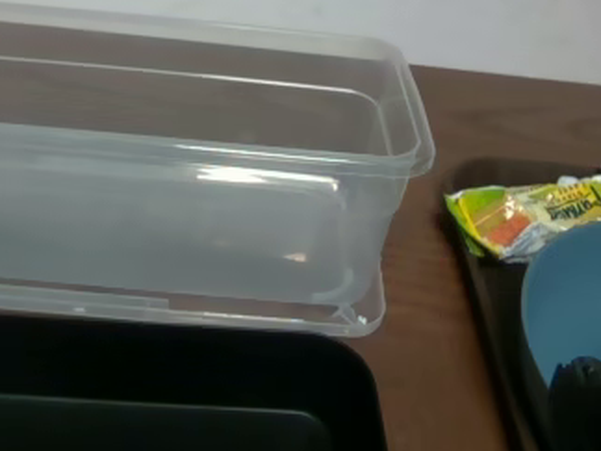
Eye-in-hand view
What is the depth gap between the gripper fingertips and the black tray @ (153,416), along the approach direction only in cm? 12
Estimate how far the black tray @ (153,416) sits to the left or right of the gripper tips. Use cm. left 5
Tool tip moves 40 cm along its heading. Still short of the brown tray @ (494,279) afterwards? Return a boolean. false
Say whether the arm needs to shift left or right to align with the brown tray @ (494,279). right
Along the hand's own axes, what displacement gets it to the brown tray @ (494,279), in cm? right 13, down 13 and forward 21
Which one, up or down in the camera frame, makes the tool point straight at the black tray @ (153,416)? down
